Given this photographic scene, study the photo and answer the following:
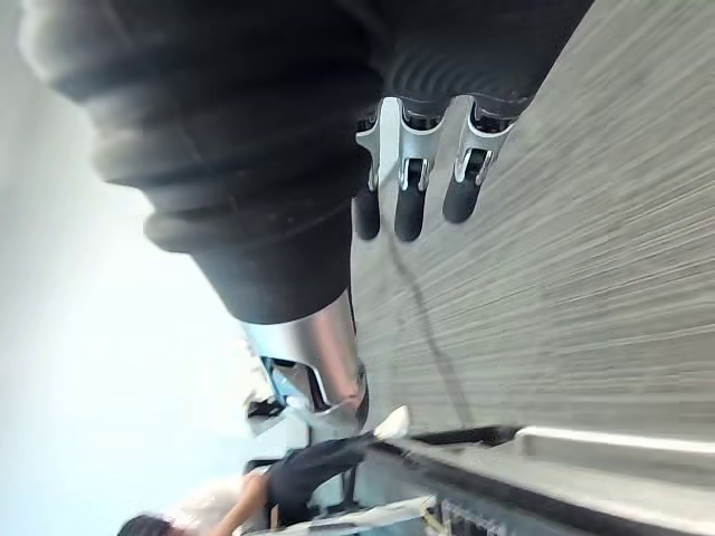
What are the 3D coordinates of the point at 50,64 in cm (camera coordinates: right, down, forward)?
(-4.9, -3.6, 5.5)

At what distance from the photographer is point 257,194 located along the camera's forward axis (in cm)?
7.4

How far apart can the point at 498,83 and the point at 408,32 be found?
0.081ft

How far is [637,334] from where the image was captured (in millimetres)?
676

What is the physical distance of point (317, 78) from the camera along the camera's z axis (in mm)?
61

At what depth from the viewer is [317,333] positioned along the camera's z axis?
0.472 feet

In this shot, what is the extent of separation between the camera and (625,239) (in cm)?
69.3

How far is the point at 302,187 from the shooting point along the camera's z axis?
0.252 feet

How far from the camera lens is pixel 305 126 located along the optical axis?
0.07m

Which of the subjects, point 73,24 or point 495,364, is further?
point 495,364

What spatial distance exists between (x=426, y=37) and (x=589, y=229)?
880mm

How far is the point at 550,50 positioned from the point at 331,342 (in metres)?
0.14

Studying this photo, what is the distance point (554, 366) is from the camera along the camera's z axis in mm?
858

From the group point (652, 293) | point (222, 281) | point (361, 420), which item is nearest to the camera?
point (222, 281)

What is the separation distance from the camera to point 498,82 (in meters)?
0.07

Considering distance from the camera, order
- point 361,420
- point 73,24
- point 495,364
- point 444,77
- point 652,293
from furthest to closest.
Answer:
point 495,364
point 652,293
point 361,420
point 444,77
point 73,24

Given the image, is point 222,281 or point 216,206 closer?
point 216,206

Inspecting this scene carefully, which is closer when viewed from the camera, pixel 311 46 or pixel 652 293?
pixel 311 46

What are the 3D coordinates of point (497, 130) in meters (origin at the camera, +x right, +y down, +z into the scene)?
(0.073, -0.075, 0.166)

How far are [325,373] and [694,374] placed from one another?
74.4 cm

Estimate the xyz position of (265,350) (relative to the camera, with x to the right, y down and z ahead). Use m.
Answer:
(-0.041, 0.034, 0.167)

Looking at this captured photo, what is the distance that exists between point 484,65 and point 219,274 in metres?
0.08
